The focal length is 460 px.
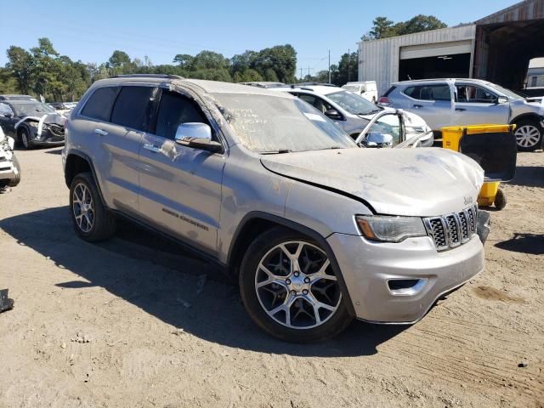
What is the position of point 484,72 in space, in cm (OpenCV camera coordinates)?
(1152, -711, 2470)

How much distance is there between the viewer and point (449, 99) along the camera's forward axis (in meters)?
12.2

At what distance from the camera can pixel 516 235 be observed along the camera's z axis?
5488 millimetres

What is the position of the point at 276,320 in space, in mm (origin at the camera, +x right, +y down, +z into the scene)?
(33, 810, 3186)

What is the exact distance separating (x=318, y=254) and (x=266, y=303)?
1.77 feet

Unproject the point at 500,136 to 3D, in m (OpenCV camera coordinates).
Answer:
(2.82, -0.83, 5.64)

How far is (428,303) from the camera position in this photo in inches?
112

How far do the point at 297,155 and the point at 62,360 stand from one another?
2.18 meters

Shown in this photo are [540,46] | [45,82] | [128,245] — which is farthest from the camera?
[45,82]

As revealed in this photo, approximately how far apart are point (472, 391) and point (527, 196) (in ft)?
18.8

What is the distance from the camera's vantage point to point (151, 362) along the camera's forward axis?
2.98 meters

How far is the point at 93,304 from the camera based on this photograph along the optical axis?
375 centimetres

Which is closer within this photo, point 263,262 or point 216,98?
point 263,262

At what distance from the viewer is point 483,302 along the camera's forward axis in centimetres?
379

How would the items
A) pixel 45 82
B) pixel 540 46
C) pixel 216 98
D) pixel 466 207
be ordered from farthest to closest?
pixel 45 82
pixel 540 46
pixel 216 98
pixel 466 207

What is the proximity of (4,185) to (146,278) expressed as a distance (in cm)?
553

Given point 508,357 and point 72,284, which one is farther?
point 72,284

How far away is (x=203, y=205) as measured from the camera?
3590 millimetres

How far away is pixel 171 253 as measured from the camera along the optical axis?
4.92 metres

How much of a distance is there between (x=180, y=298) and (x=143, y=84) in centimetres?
220

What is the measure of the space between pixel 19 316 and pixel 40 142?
1243 centimetres

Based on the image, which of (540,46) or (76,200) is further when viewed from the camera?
(540,46)

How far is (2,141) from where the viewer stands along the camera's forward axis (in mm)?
7789
